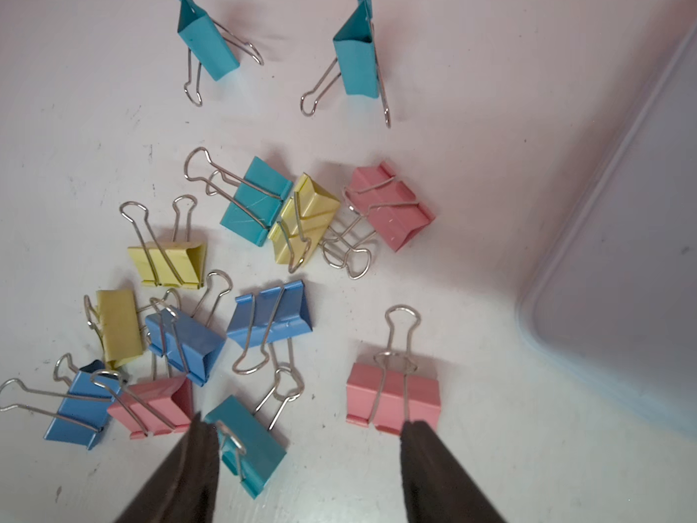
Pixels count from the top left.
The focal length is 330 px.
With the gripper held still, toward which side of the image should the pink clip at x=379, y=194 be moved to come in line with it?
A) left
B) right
A)
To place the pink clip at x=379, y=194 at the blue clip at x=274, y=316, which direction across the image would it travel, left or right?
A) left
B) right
A)
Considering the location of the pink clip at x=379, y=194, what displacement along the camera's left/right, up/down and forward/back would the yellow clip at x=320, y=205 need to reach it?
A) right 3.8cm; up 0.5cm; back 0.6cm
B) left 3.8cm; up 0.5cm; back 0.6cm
A)
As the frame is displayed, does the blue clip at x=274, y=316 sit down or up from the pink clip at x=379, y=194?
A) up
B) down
B)
